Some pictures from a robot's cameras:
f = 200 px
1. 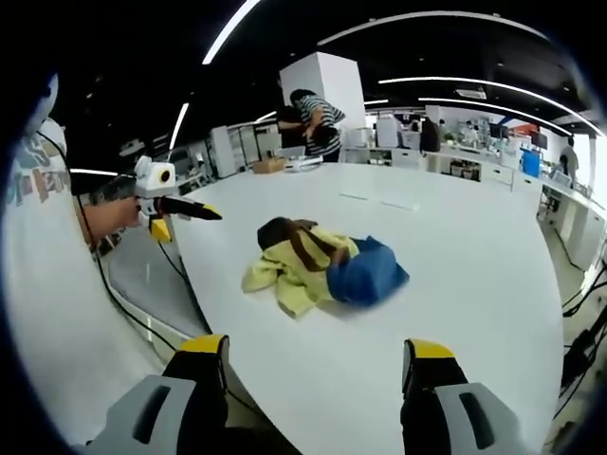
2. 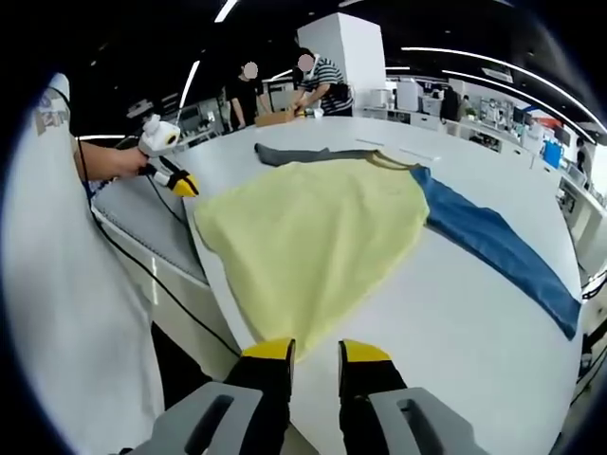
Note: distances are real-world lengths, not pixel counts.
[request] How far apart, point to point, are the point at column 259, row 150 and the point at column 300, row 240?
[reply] 0.50 metres.
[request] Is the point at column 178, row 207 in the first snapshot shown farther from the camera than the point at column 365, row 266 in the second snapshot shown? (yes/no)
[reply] Yes.
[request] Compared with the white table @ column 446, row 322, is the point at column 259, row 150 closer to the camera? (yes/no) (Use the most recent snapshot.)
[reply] No.
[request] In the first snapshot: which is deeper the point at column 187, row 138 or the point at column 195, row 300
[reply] The point at column 187, row 138.
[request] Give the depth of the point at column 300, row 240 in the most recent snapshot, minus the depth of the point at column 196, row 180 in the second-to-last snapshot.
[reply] -4.43 metres.
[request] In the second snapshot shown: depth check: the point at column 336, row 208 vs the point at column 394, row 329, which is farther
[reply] The point at column 336, row 208.
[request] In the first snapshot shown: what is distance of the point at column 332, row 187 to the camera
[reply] 0.83 metres.
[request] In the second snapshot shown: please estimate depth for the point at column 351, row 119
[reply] 1.09 metres.
